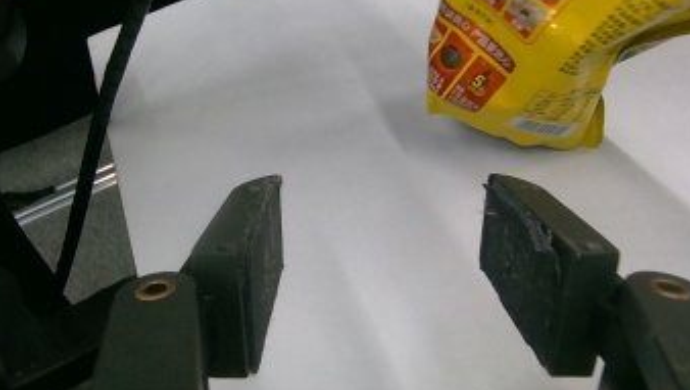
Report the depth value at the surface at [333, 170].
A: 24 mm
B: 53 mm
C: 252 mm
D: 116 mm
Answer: C
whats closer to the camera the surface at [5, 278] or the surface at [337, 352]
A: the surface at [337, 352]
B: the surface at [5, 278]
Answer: A
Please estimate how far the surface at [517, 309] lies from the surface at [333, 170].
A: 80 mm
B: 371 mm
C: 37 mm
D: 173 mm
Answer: D
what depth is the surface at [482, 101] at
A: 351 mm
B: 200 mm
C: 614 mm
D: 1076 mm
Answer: B
